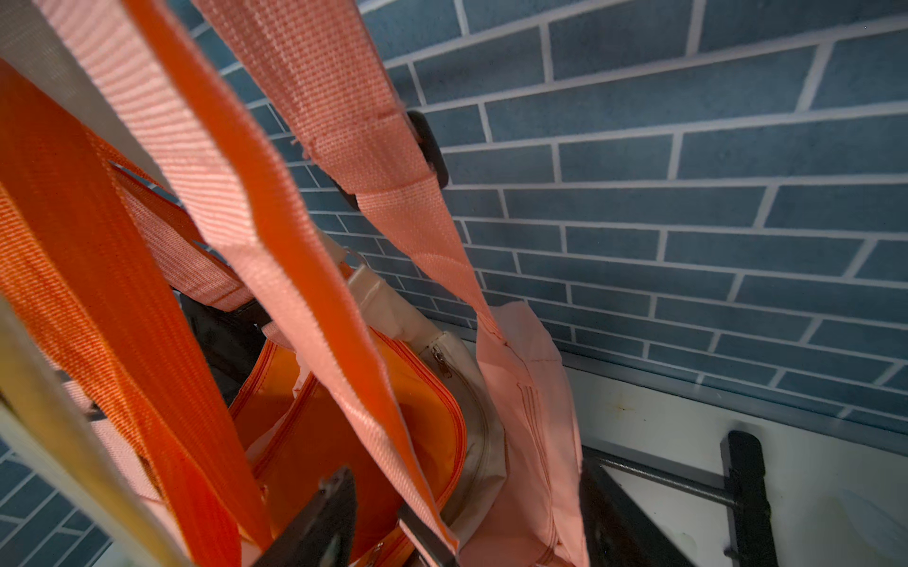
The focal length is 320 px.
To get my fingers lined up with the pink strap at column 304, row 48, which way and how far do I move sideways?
I'd say 40 millimeters to the left.
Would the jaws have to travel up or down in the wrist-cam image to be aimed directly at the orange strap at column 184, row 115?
Up.
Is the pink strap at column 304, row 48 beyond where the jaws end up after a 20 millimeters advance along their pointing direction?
Yes
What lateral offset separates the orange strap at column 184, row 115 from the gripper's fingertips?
Approximately 45 millimeters to the left.
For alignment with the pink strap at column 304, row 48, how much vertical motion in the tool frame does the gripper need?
Approximately 104 millimeters up.
